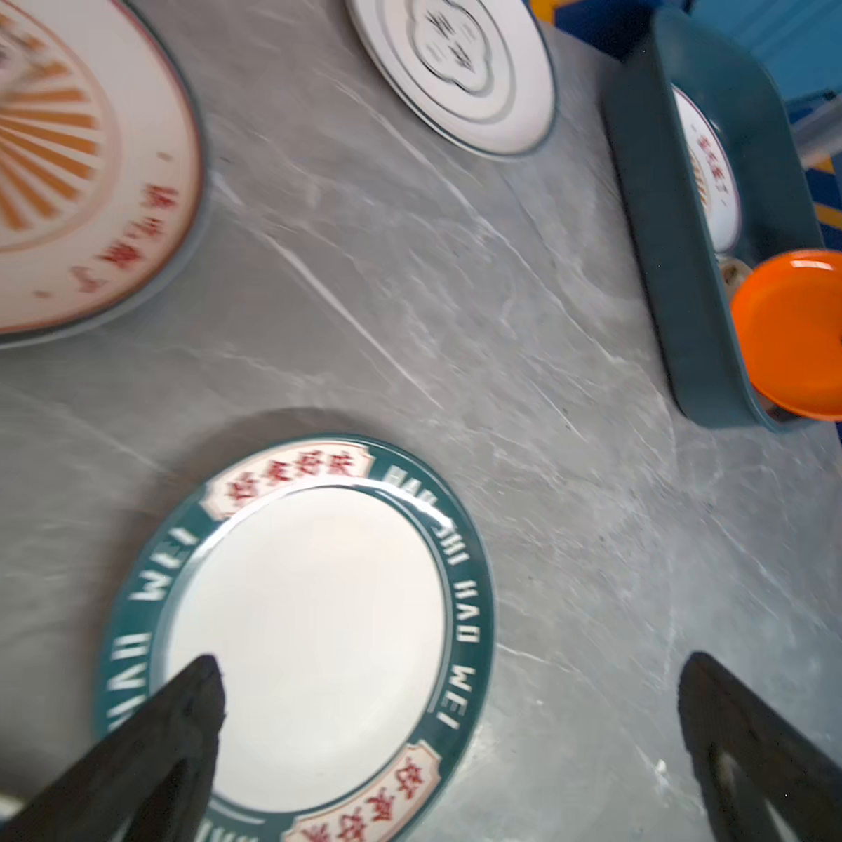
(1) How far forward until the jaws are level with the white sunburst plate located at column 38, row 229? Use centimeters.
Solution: 14.4cm
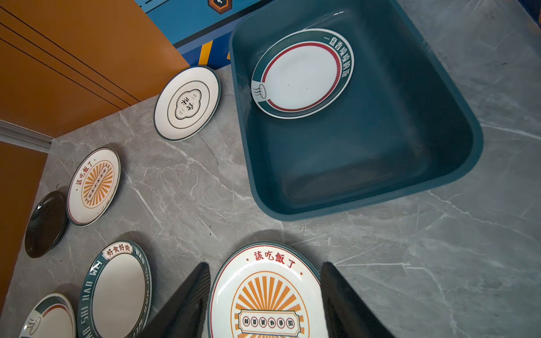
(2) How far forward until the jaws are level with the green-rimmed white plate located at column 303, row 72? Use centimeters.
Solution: 31.7cm
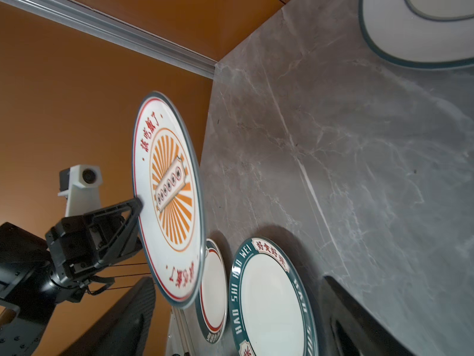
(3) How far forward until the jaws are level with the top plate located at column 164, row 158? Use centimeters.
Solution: 11.9cm
